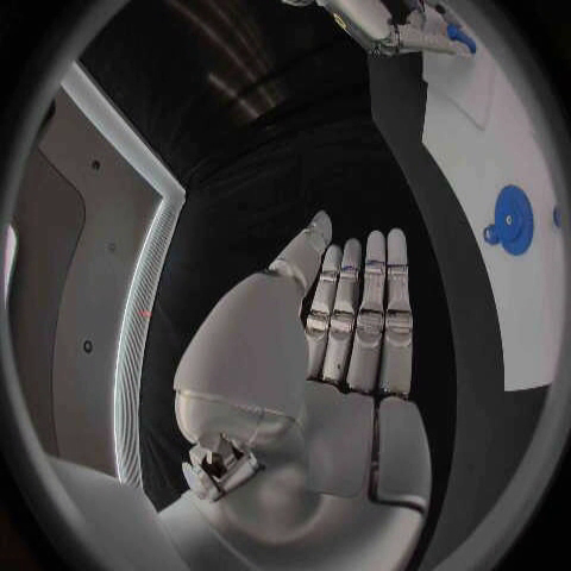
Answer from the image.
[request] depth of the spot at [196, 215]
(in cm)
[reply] Looks like 127.4 centimetres.
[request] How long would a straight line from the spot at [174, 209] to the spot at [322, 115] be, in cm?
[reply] approx 157.1 centimetres
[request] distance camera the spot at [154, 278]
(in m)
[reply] I'd estimate 1.212 metres.
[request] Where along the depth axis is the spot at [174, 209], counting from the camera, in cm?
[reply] Its depth is about 138.8 centimetres.
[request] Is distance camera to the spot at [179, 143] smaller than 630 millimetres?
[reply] No
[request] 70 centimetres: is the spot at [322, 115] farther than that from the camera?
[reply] Yes
